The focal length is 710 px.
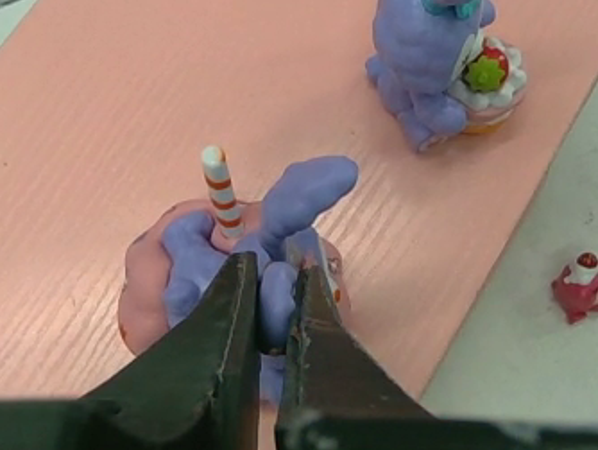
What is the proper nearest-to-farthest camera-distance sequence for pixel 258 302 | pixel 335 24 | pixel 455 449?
1. pixel 455 449
2. pixel 258 302
3. pixel 335 24

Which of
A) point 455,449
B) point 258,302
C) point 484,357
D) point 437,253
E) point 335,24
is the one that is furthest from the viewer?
point 484,357

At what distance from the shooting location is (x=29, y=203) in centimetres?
22.5

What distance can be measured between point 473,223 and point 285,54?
82mm

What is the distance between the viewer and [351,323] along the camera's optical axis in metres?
0.21

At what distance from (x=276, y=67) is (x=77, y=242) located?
0.280 ft

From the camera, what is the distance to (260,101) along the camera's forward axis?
0.753ft

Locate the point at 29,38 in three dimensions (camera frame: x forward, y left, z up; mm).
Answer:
(239, 93, 64)

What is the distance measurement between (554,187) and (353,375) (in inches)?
21.00

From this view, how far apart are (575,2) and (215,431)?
0.21 m

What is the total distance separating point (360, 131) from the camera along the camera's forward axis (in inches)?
8.84

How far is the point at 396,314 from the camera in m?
0.21

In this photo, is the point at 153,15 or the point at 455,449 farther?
the point at 153,15

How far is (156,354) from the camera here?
0.10m

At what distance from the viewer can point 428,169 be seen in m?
0.22

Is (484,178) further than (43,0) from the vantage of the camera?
No

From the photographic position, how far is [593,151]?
1.908 feet

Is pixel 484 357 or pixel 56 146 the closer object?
pixel 56 146

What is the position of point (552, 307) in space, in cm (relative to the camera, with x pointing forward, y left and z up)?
(54.9, -19.7, -6.4)

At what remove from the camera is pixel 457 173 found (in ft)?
0.72

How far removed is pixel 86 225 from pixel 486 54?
0.429ft

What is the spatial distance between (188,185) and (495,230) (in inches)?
3.78

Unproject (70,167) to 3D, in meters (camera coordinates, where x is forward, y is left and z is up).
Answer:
(0.227, 0.074, 0.019)
